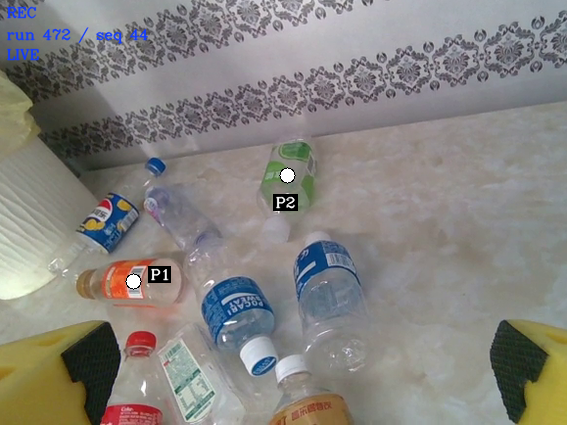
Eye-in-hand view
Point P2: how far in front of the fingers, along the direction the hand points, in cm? approximately 36.9 cm
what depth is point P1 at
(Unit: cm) approximately 44.3 cm
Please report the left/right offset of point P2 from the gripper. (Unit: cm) left by 1.9 cm
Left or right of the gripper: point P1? left
